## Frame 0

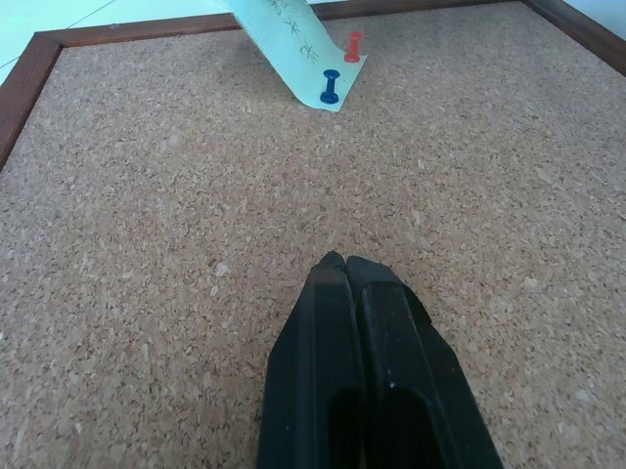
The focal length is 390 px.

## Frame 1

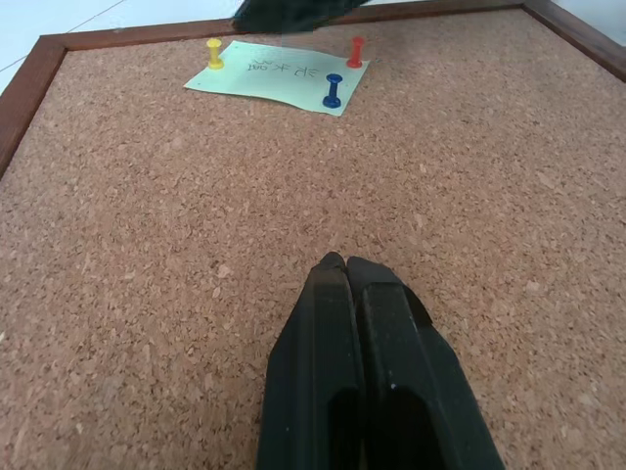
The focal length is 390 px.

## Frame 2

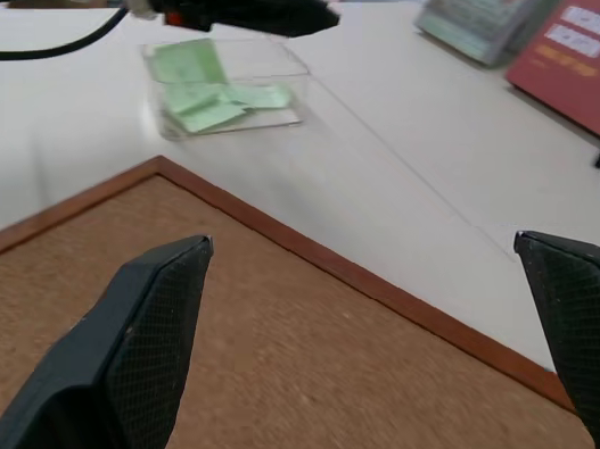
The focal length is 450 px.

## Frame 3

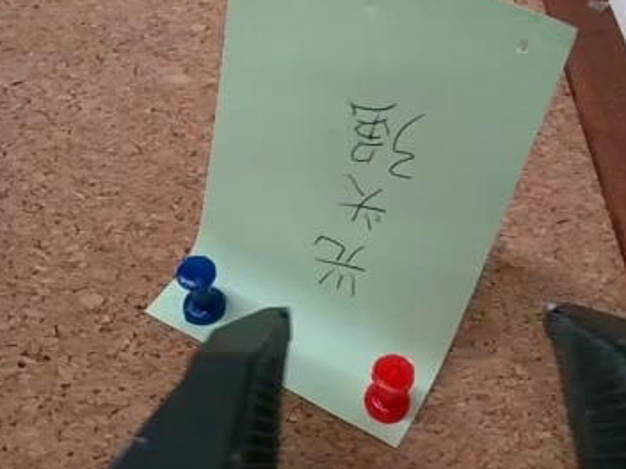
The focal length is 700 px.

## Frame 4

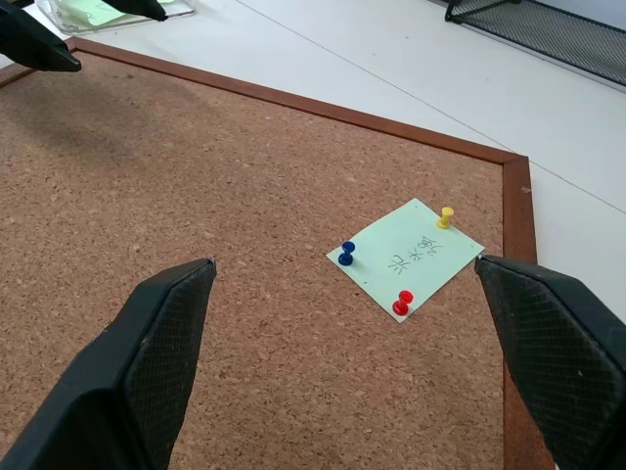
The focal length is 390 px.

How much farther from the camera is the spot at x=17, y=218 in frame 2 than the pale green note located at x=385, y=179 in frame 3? 0.192 m
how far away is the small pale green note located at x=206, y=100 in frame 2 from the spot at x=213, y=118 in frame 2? 0.018 m
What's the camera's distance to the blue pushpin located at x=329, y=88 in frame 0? 0.156 m
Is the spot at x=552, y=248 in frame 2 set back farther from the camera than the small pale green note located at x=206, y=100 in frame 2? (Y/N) N
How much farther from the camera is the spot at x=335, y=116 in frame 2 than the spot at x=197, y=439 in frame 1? 0.401 m
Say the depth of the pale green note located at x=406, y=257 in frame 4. 0.202 m
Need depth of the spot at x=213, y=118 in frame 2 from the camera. 0.419 m
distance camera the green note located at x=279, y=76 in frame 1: 0.177 m
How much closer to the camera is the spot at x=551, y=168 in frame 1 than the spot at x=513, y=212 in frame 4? 0.099 m
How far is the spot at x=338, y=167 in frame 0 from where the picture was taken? 0.134 m
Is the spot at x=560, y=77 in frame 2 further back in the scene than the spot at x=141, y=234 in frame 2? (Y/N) Y
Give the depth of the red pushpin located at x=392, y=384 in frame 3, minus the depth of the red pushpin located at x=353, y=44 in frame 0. -0.071 m
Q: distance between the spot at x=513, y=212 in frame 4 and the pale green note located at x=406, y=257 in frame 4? 0.083 m
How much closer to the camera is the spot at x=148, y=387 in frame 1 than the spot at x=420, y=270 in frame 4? 0.109 m
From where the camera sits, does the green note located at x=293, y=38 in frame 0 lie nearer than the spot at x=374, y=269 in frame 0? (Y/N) N
